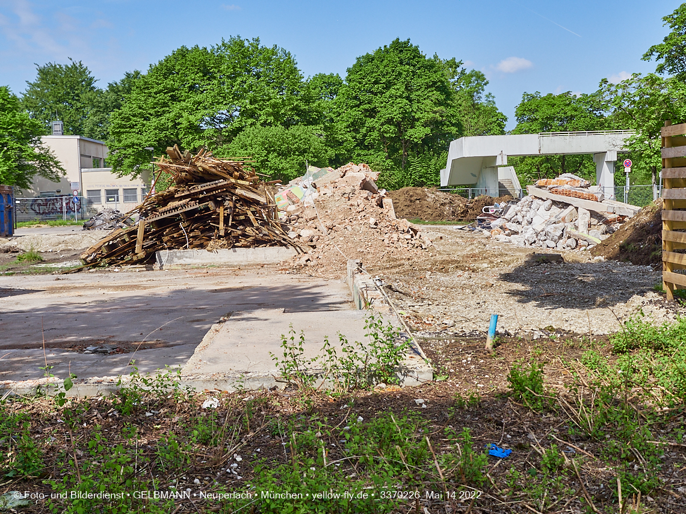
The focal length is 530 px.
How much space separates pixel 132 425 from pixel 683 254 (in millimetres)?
6541

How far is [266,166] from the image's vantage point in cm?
3597

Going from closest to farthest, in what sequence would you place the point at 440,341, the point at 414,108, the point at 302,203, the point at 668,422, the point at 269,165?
the point at 668,422, the point at 440,341, the point at 302,203, the point at 269,165, the point at 414,108

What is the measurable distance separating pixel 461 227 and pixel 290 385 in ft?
74.0

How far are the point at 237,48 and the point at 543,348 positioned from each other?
40113 mm

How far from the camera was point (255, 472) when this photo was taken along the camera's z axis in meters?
3.15

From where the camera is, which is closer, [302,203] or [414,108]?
[302,203]

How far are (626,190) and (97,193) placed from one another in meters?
44.7

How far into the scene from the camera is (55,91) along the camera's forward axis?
238 ft

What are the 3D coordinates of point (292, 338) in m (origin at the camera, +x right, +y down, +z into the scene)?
(-0.41, 0.67, 4.34)

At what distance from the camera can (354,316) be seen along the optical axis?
6762 mm

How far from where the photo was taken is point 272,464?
323 cm

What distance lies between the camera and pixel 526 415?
3922mm

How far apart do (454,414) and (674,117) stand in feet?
44.1

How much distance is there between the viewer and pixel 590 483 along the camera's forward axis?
119 inches

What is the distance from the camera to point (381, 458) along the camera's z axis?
317cm

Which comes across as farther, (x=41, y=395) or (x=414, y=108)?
(x=414, y=108)

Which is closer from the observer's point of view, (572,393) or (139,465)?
(139,465)

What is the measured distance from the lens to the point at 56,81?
242 feet

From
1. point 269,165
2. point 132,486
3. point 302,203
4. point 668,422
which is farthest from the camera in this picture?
point 269,165

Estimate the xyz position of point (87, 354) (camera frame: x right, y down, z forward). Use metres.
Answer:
(-2.76, 1.06, 5.78)

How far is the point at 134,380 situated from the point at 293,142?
32462 millimetres

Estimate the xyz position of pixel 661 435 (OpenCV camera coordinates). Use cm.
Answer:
(212, 119, 355)
